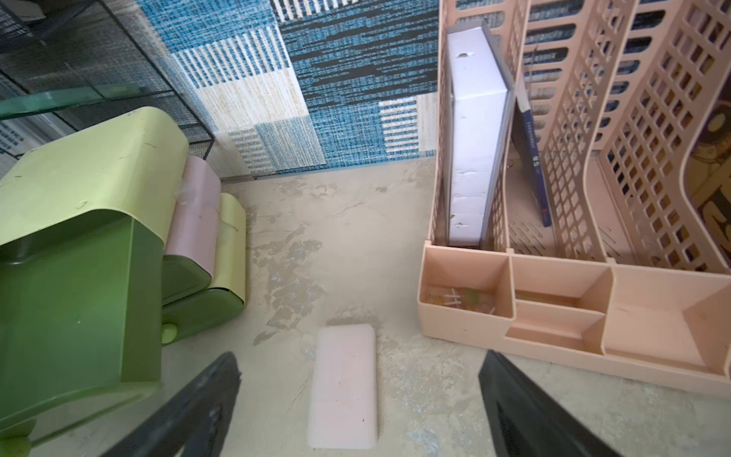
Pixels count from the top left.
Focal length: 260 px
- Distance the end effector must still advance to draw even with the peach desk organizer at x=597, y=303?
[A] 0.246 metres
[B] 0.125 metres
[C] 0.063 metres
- [B]
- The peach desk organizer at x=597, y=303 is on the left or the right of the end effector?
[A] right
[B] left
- [A]
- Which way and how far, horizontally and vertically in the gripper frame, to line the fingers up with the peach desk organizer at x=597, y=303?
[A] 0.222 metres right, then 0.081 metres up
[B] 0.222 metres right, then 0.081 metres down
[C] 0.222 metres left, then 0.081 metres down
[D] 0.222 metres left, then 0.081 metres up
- [B]
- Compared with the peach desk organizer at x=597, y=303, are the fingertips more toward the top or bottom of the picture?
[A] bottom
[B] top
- [A]
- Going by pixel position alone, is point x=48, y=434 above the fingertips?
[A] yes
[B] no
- [B]
